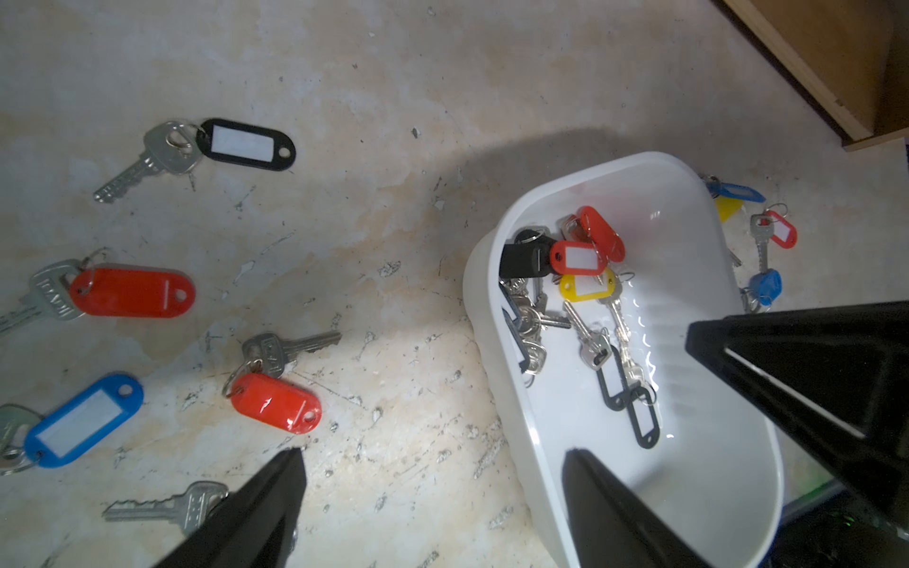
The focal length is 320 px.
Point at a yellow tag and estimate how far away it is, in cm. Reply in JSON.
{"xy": [579, 288], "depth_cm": 23.1}
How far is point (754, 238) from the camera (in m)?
0.301
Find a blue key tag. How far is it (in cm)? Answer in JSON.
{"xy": [102, 407], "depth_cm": 15.3}
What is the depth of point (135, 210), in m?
0.163
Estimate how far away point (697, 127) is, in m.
0.287
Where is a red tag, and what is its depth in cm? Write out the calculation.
Location: (124, 292)
Edge pixels: (131, 316), (133, 269)
Apparent size = sqrt((133 - 131)^2 + (316 - 269)^2) = 47 px
Actual size ≈ 2.2 cm
Distance from the camera = focal length * actual size / apparent size = 320 * 2.2 / 47 = 15.0 cm
